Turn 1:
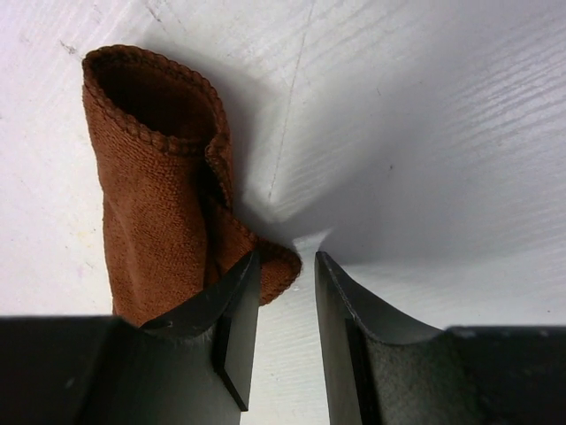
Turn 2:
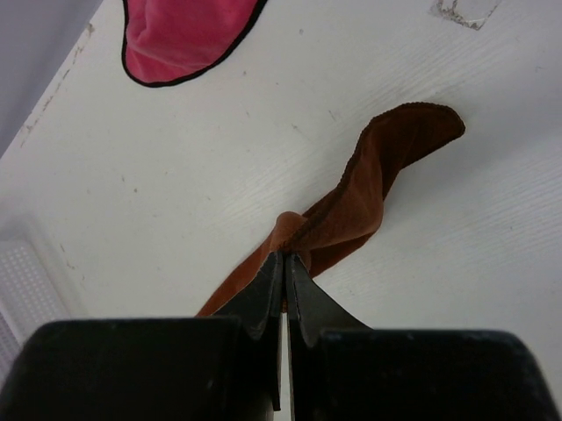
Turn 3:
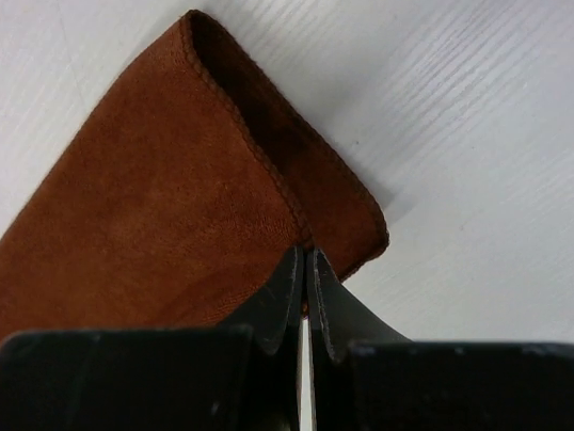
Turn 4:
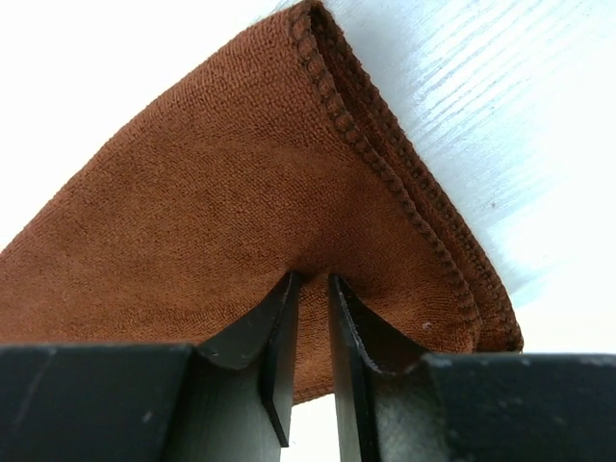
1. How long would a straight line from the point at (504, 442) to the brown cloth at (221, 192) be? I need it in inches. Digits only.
4.5
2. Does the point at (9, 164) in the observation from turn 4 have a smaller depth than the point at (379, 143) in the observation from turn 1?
no
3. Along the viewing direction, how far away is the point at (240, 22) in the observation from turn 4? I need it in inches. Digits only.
4.0
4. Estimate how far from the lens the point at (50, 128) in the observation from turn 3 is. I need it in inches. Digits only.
8.6
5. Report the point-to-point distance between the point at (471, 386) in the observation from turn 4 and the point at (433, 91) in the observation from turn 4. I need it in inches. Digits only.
3.7
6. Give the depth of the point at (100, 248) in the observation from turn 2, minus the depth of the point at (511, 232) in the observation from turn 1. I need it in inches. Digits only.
18.3
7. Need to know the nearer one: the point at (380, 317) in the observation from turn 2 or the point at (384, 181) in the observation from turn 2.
point at (384, 181) in the observation from turn 2
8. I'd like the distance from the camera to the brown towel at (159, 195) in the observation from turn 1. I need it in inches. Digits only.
4.7
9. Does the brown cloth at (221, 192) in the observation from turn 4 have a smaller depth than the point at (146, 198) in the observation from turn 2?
yes
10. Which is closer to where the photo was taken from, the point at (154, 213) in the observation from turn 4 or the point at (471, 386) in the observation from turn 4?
point at (471, 386) in the observation from turn 4
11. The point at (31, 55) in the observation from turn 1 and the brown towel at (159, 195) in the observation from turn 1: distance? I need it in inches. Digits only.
3.4
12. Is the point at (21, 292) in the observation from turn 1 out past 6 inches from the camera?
yes
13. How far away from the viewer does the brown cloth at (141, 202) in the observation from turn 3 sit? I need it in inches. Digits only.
8.6
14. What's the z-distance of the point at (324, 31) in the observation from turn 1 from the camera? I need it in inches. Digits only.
4.0
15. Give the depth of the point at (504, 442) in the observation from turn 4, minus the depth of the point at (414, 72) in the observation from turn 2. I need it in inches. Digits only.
-10.8
